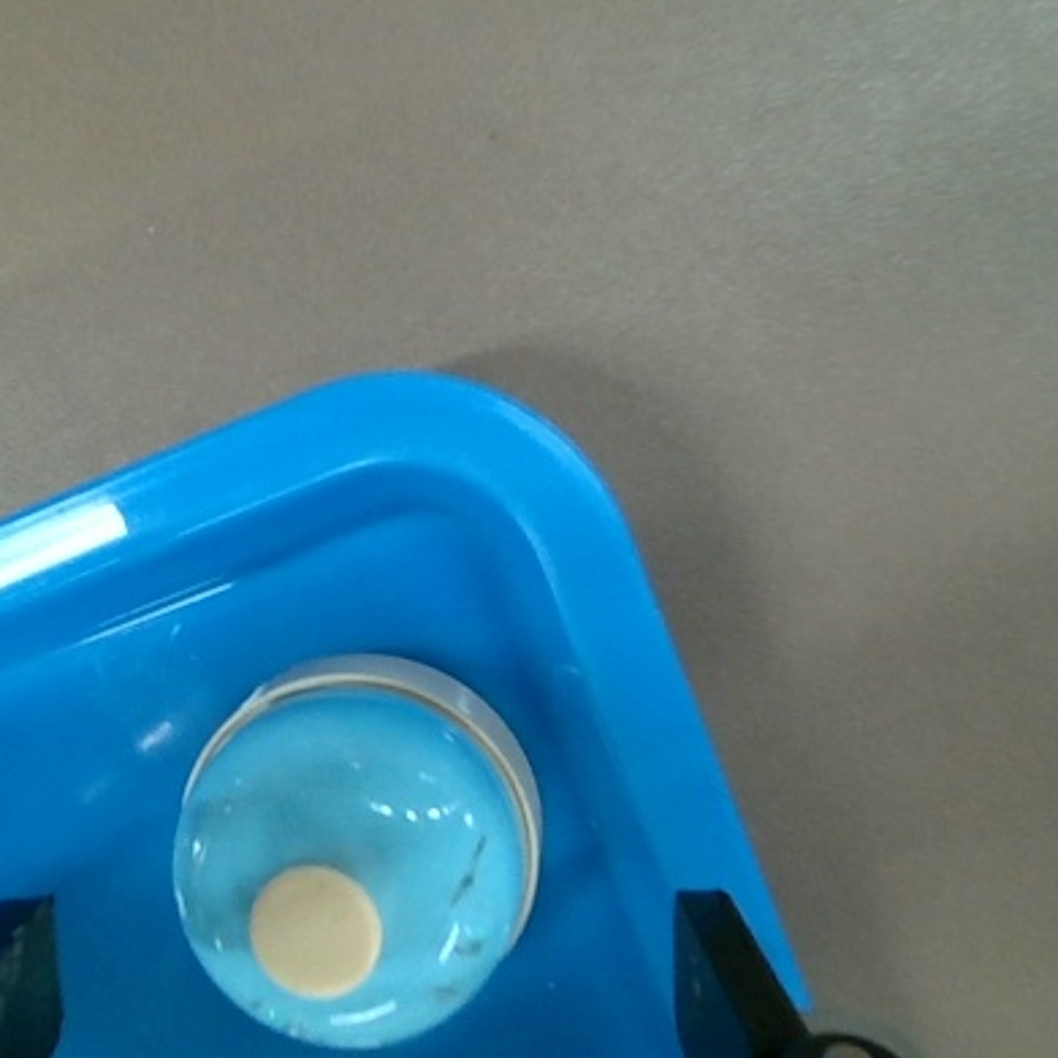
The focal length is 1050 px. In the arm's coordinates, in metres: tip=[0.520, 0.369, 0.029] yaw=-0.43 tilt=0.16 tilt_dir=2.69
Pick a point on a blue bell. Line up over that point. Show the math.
Blue bell: at (356, 850)
Where the gripper would land: (365, 912)
Offset right in the picture ≈ 0.001 m
Offset up in the picture ≈ 0.016 m
Picture right, in the arm's axes = (cos(yaw), sin(yaw)) = (cos(-0.43), sin(-0.43)) = (0.909, -0.417)
Picture up, in the arm's axes = (-sin(yaw), cos(yaw)) = (0.417, 0.909)
Move = offset right × picture right + offset up × picture up = 0.001 × (0.909, -0.417) + 0.016 × (0.417, 0.909) = (0.008, 0.014) m
Goal = tip + move = (0.520, 0.369) + (0.008, 0.014) = (0.528, 0.383) m
Length of the move = √(0.008² + 0.014²) = 0.016 m
Lined up before moving (within 0.02 m)? 0.016 < 0.02, so yes
